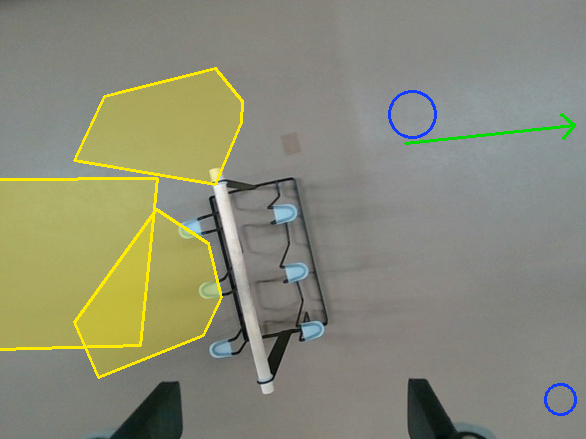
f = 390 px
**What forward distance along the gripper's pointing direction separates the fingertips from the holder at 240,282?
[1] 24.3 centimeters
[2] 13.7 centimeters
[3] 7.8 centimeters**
1

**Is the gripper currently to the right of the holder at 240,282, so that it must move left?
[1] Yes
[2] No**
1

